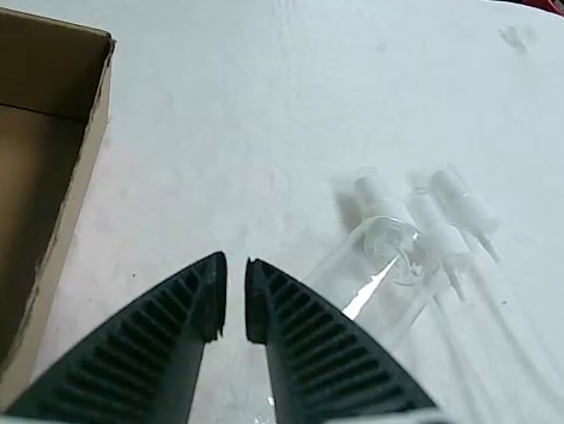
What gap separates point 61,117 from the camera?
25.6 centimetres

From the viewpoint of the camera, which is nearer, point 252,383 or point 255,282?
point 255,282

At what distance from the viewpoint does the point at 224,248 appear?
0.781 ft

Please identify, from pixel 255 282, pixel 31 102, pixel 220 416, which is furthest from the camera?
pixel 31 102

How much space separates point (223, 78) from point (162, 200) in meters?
0.10

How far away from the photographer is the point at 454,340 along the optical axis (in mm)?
241

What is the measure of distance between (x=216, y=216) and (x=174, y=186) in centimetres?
2.5

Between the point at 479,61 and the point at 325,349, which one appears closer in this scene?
the point at 325,349

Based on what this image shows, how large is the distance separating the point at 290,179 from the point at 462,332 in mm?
107

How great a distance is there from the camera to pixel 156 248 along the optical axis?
22.9cm

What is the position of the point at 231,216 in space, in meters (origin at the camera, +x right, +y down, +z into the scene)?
(-0.023, 0.002, 0.250)

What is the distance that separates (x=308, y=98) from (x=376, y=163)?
5.8cm

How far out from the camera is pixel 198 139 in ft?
0.90

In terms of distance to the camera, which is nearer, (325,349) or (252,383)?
(325,349)

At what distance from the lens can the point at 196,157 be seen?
266mm

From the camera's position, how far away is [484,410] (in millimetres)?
224

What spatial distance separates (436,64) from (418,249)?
0.18m

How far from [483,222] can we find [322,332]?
0.620 ft

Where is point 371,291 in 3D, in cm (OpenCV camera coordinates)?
(4.0, 3.5, 24.2)

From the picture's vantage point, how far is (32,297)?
159 millimetres

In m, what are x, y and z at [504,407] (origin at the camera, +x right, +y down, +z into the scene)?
(0.091, 0.080, 0.228)

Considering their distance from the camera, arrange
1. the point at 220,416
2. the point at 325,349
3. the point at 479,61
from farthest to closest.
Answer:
the point at 479,61 > the point at 220,416 > the point at 325,349

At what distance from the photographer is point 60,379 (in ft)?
0.30
